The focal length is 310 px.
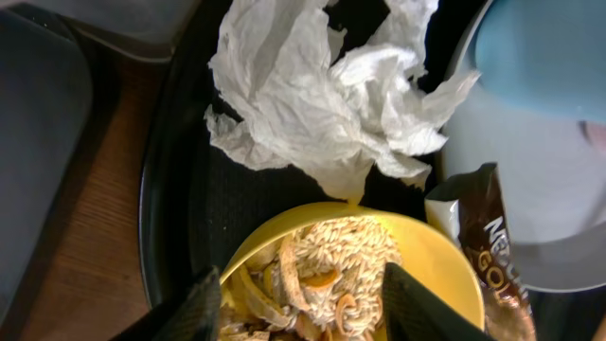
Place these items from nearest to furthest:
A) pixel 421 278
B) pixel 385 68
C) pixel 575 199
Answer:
pixel 385 68 → pixel 421 278 → pixel 575 199

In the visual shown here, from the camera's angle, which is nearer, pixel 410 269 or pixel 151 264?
pixel 151 264

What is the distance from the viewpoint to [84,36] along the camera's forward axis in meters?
0.122

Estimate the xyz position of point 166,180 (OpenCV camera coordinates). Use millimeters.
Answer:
(-56, 4, 125)

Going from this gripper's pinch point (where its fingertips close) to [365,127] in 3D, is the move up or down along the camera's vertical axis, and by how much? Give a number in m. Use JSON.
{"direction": "up", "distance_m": 0.049}

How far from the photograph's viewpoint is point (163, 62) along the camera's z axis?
12.8 centimetres

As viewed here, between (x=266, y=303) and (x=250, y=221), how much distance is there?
0.039 meters

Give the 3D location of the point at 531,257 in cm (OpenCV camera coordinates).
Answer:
(13.6, 5.1, 18.1)

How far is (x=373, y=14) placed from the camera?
0.460 feet

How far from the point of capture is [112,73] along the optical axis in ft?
0.415

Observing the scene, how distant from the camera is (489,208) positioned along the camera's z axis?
13.0 centimetres

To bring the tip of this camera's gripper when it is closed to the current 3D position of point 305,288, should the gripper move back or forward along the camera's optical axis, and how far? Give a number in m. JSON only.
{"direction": "forward", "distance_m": 0.041}

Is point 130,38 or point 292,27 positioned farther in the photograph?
point 130,38

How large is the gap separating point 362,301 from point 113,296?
0.402ft

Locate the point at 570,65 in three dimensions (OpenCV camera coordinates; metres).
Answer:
(0.084, -0.033, 0.096)

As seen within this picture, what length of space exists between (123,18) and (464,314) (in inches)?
7.39

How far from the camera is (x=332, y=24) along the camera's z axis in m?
0.138

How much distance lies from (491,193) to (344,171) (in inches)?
2.63

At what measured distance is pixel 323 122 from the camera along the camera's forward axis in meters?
0.102

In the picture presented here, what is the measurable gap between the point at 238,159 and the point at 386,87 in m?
0.071

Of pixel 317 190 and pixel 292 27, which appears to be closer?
pixel 292 27

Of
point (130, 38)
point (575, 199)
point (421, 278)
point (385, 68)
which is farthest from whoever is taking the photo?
point (575, 199)

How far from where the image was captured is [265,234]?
0.401 feet

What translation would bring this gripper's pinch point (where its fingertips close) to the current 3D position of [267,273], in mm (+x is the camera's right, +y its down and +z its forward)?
(-16, 12, 44)

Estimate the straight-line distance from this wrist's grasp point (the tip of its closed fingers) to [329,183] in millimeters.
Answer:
39

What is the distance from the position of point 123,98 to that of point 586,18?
6.45 inches

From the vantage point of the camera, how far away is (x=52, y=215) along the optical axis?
135mm
